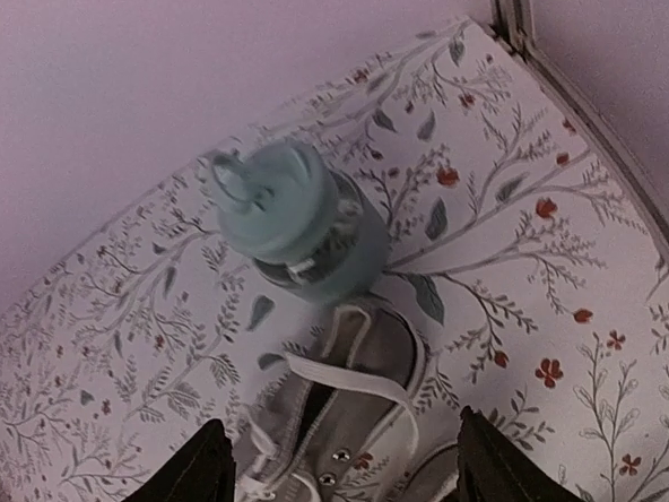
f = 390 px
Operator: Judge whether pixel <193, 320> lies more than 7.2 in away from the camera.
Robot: yes
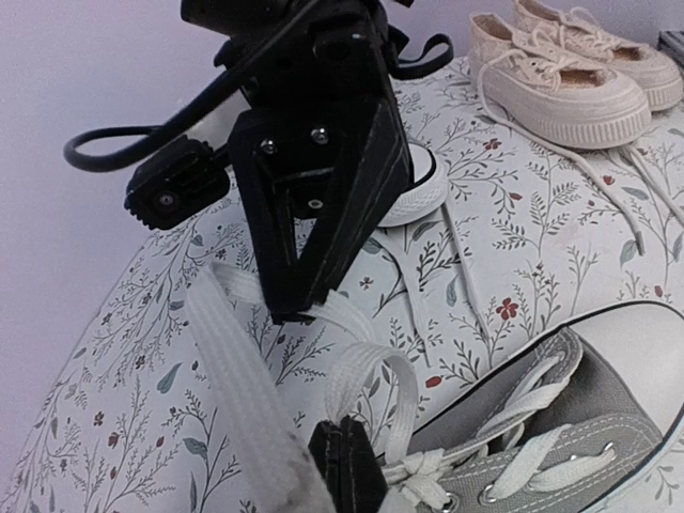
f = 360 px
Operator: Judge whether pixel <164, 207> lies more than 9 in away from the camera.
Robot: no
